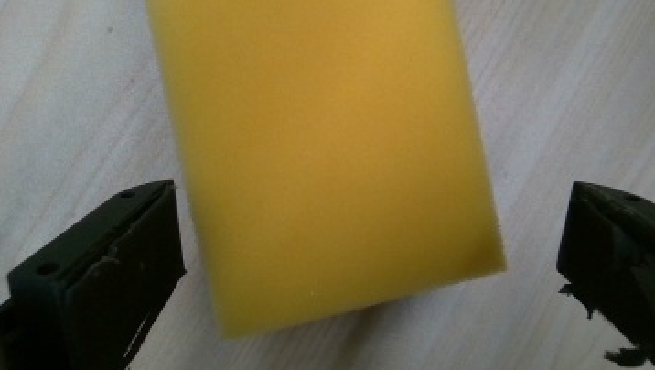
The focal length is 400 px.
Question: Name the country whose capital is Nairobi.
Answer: Kenya

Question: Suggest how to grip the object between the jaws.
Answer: Squeeze gently from both sides.

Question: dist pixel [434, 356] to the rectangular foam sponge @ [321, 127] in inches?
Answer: 3.4 inches

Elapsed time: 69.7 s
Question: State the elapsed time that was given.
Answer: 69.7 s

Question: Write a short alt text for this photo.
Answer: A yellow rectangular block sits on a pale wood-grain surface between two black gripper fingers.

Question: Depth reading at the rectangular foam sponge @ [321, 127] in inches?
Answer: 3.6 inches

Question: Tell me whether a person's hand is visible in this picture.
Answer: No, there is no hand in view.

